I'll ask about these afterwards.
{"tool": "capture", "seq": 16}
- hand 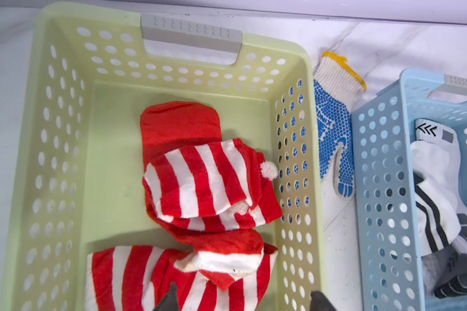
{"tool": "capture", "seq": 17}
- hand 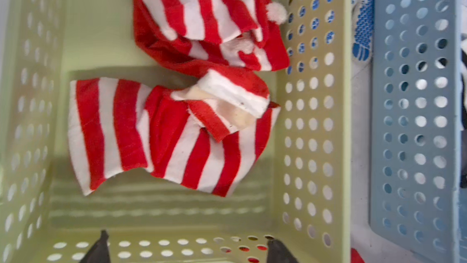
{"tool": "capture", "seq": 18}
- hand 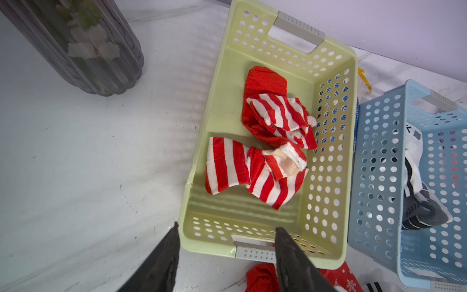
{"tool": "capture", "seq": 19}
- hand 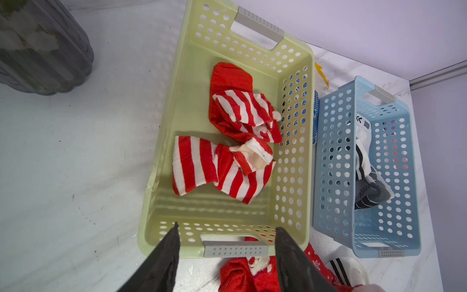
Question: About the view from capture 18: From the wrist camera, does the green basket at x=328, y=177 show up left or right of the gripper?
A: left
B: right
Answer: B

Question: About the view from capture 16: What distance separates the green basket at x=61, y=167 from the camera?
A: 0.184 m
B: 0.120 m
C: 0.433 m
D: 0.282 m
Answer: A

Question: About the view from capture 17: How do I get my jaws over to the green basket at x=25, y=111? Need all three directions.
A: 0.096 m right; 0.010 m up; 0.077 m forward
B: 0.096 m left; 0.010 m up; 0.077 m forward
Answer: B

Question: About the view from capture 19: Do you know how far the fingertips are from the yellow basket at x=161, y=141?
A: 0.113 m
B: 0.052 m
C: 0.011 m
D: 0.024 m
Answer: A

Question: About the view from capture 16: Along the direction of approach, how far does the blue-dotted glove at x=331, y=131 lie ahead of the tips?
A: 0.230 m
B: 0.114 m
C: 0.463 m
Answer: A

